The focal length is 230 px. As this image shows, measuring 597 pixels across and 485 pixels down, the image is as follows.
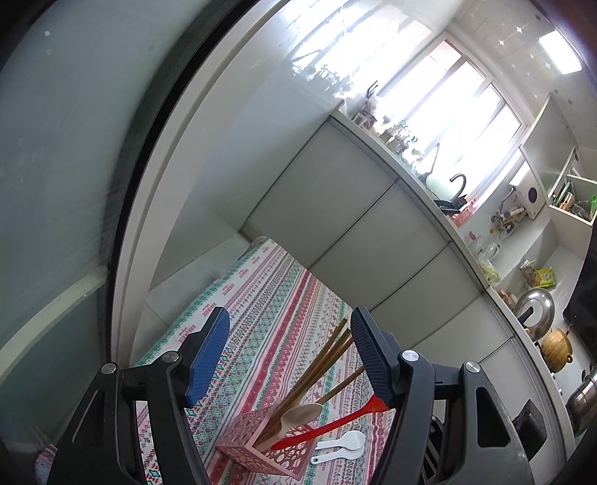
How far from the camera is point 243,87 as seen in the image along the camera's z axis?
13.0 cm

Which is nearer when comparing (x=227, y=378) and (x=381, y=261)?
(x=227, y=378)

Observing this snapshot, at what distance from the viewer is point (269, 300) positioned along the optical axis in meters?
0.500

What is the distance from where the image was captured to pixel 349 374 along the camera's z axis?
0.482m

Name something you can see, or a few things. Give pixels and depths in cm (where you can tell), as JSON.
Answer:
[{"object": "wooden chopsticks", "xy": [328, 354], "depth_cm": 18.1}, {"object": "pink perforated holder", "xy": [261, 444]}, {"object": "worktop", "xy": [269, 298], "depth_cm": 50.2}, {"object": "red spatula", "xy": [336, 425], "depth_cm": 18.3}]

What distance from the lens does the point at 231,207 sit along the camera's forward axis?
800 mm

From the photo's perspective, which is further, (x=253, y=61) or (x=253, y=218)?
(x=253, y=218)

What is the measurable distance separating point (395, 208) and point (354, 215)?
0.196 m

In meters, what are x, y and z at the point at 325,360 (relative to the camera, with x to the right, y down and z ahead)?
(0.029, 0.095, 0.183)

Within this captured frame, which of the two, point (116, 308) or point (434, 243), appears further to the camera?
point (434, 243)

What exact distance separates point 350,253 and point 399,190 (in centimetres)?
37.7

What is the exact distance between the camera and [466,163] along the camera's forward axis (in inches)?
50.56

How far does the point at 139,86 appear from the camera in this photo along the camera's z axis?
78mm

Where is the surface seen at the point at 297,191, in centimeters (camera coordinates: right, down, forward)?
(2.7, -27.7, 103.6)

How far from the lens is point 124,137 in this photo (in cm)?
9.7

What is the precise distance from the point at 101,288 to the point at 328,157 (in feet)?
3.163

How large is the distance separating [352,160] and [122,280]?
95.5 cm

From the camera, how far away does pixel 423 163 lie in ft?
4.445
